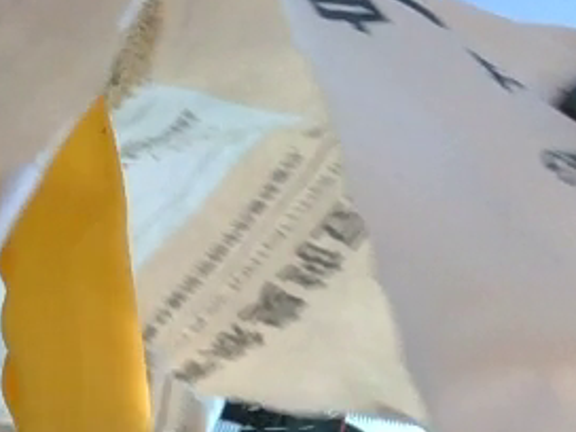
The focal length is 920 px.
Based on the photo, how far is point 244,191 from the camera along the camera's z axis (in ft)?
0.71

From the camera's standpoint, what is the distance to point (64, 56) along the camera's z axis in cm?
13.0

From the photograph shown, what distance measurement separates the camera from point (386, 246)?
0.441ft

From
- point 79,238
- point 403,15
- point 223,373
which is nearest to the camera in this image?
point 79,238

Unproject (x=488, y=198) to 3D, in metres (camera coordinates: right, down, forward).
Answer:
(0.029, -0.002, 0.146)

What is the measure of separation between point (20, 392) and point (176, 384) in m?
0.09

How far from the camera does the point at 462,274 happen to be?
13.8 centimetres

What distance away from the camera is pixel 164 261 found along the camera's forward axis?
0.706ft

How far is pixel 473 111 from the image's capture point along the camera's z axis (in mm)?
156

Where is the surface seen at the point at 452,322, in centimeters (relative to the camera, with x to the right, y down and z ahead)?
(2.2, 1.5, 13.4)

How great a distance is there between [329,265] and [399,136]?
77 millimetres

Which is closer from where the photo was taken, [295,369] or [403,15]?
[403,15]

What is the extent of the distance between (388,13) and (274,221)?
69 millimetres

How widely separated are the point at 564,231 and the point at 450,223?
0.02 meters

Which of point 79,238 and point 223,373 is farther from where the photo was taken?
point 223,373

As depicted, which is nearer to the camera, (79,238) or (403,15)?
(79,238)

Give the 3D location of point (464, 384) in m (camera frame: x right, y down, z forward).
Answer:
(0.024, 0.023, 0.130)

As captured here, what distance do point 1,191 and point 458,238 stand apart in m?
0.07

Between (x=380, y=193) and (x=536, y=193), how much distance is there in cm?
2.8

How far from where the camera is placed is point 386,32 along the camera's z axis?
6.27 inches

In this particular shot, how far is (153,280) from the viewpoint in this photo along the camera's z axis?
0.703 ft

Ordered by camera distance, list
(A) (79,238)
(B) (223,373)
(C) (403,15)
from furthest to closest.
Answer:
(B) (223,373)
(C) (403,15)
(A) (79,238)

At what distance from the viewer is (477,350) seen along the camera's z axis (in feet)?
0.44
